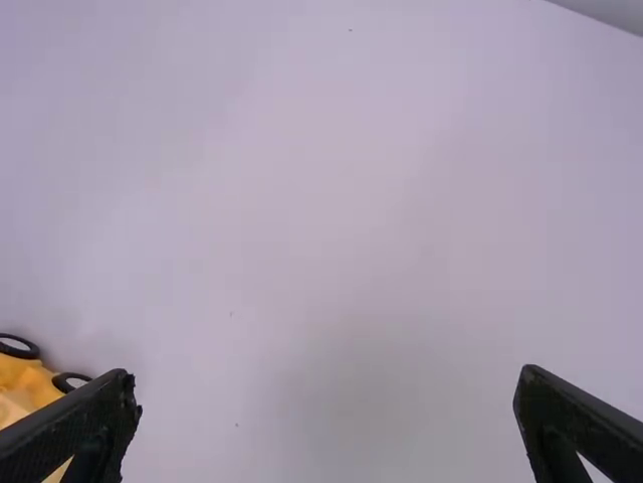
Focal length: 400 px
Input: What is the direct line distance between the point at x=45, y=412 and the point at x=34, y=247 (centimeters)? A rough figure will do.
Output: Close to 23 cm.
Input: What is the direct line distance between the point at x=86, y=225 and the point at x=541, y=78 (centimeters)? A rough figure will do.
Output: Close to 32 cm.
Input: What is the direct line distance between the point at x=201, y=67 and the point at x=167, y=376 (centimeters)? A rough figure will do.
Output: Close to 21 cm.
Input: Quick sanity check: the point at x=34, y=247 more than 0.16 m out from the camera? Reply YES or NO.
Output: YES
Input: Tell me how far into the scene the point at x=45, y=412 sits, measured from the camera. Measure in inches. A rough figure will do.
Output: The camera is 3 in from the point at x=45, y=412.
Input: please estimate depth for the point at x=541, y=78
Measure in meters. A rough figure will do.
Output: Roughly 0.27 m.
